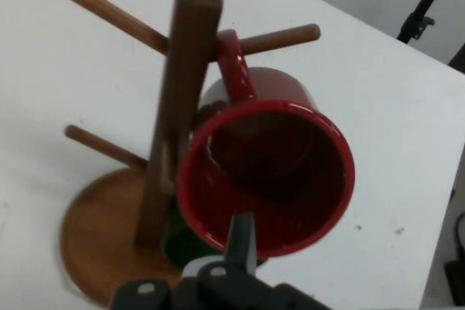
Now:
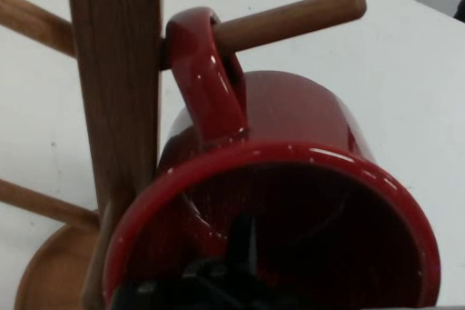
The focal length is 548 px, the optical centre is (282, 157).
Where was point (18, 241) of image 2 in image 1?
[58, 192]
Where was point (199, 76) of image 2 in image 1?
[231, 66]
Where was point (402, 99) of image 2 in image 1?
[351, 99]
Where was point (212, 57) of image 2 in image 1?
[238, 57]
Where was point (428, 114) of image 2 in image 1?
[370, 111]
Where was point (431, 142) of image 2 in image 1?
[372, 132]
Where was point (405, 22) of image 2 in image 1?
[356, 39]
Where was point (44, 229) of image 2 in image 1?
[78, 184]
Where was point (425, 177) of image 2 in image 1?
[366, 159]
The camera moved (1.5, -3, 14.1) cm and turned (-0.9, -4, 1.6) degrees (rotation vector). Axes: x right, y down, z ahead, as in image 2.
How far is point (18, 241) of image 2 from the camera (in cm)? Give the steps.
In image 1: (58, 192)
Lens distortion: small
Without the rotation = (58, 192) rotated by (0.9, 4, -1.6) degrees = (103, 188)
Disparity in x = 103 - 18 = 85 px
Pixels from centre = 103 - 282 = -179 px
Depth = (focal length * move right - pixels from centre * move ahead) / disparity = (548 * 1.5 - (-179) * 14.1) / 85 = (822 - (-2523.9)) / 85 = 3345.9 / 85 = 39.4 cm
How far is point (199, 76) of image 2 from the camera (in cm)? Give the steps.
In image 1: (231, 66)
Lens distortion: small
Without the rotation = (231, 66) rotated by (0.9, 4, -1.6) degrees = (267, 58)
Disparity in x = 267 - 199 = 68 px
Pixels from centre = 267 - 282 = -15 px
Depth = (focal length * move right - pixels from centre * move ahead) / disparity = (548 * 1.5 - (-15) * 14.1) / 68 = (822 - (-211.5)) / 68 = 1033.5 / 68 = 15.2 cm
